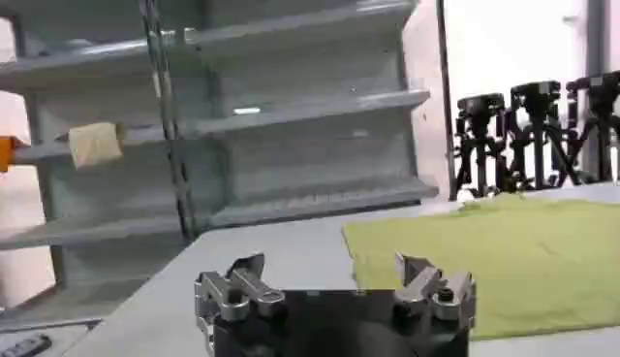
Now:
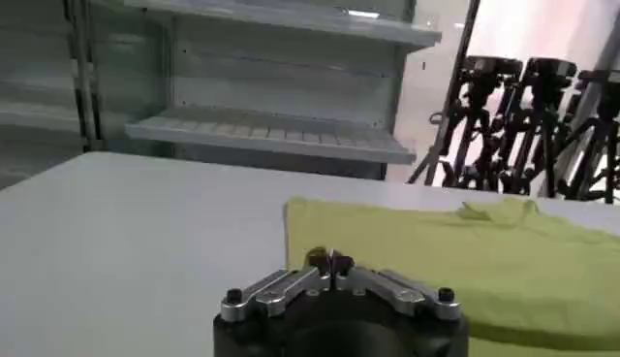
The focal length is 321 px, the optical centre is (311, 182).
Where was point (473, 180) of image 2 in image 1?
hidden
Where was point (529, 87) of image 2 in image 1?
[522, 109]
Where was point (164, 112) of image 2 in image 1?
[232, 202]
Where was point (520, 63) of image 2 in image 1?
[502, 94]
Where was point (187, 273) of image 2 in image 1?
[296, 269]
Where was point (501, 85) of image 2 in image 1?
[494, 114]
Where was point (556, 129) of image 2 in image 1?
[565, 135]
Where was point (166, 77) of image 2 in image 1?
[227, 176]
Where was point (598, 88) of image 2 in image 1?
[585, 94]
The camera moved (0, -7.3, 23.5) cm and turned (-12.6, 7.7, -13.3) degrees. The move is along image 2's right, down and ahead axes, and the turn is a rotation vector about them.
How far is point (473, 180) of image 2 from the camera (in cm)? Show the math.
Same point in image 1: hidden, so can't triangulate
Depth by eye: about 112.8 cm
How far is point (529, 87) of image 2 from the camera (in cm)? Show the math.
Same point in image 1: (522, 109)
Lens distortion: small
Without the rotation = (522, 109) rotated by (12.6, -7.7, 13.3) degrees = (493, 86)
Parallax in x = 493 - 529 = -36 px
Pixels from centre = 493 - 311 = 182 px
Depth = (focal length * move right - pixels from centre * move ahead) / parallax = (321 * 0 - 182 * 23.5) / (-36) = (0 - 4277) / (-36) = -4277 / (-36) = 118.8 cm
